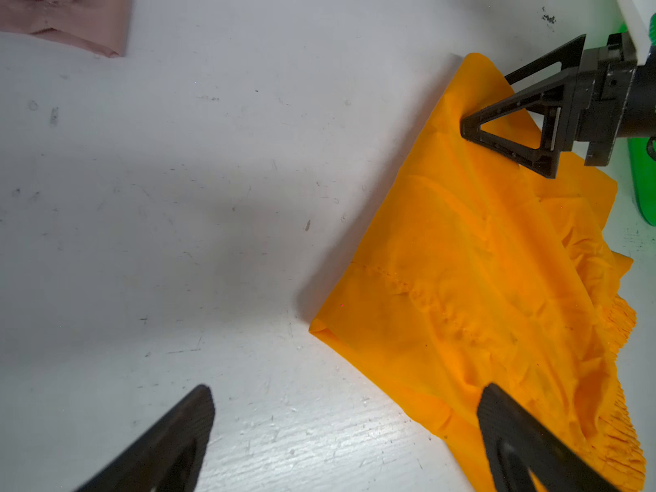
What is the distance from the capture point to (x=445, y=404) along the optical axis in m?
0.190

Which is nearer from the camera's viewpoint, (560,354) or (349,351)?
(349,351)

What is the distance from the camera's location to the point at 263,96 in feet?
0.685

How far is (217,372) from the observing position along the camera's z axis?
6.90 inches

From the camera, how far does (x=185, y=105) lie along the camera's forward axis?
19.1cm

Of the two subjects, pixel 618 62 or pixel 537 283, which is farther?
pixel 537 283

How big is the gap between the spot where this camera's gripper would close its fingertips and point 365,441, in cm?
13.0

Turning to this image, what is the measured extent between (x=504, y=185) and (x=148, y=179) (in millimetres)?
274

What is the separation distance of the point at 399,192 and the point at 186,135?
0.152 meters

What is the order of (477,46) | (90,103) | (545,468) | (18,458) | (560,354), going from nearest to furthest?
(545,468) → (18,458) → (90,103) → (560,354) → (477,46)

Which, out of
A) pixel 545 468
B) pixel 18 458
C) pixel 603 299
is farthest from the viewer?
pixel 603 299

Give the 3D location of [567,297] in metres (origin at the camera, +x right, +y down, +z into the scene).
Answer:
(0.215, 0.043, 0.236)

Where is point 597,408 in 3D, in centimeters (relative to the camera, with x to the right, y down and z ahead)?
(22.9, 12.9, 22.4)

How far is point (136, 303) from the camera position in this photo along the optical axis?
16.8 cm

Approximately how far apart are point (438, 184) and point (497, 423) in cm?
16.3

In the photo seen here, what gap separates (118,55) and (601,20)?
629mm

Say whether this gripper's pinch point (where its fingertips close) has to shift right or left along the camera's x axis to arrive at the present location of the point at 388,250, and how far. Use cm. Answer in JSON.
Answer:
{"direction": "right", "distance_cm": 3.6}

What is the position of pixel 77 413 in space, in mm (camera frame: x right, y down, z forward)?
(-129, 81, 154)

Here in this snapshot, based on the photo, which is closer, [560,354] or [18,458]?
[18,458]

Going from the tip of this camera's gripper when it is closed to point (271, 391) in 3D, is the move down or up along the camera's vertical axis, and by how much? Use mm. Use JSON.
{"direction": "down", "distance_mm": 39}

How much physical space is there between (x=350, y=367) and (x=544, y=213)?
0.214 metres

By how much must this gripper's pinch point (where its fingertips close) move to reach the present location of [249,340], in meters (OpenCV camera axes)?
(-0.055, 0.008, 0.088)

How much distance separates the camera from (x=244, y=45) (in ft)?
0.690

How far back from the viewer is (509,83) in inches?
10.43

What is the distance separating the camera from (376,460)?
19.6 centimetres

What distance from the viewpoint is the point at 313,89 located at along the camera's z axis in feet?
0.731

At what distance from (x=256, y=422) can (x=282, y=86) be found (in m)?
0.222
